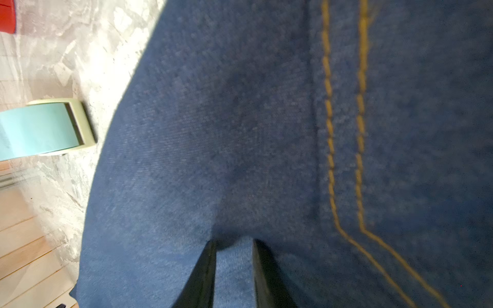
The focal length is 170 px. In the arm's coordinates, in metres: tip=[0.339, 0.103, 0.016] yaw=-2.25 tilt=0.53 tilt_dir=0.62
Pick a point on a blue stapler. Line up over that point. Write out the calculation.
Blue stapler: at (40, 130)
Spot straight below the gripper: (238, 250)
Error right in the picture: about -0.156 m
Error up in the picture: about 0.051 m
Picture right, in the arm's axes = (cos(yaw), sin(yaw)) = (cos(-2.25), sin(-2.25)) = (-0.628, -0.778)
Picture up, in the arm's axes = (-sin(yaw), cos(yaw)) = (0.778, -0.628)
Move = error right * picture right + error up * picture up = -0.156 * (-0.628, -0.778) + 0.051 * (0.778, -0.628) = (0.138, 0.089) m
New position = tip + move = (0.339, 0.103) + (0.138, 0.089) = (0.477, 0.192) m
Length of the move = sqrt(0.138^2 + 0.089^2) = 0.164 m
Lined up before the move (within 0.02 m)? 0.164 >= 0.02, so no
